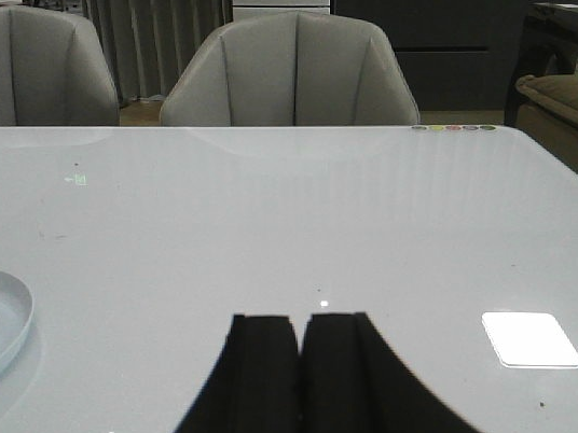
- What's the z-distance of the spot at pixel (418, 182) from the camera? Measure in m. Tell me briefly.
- 0.687 m, roughly.
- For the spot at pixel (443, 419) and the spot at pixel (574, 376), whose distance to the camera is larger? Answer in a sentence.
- The farther one is the spot at pixel (574, 376).
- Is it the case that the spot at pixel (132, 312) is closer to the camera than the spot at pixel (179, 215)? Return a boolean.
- True
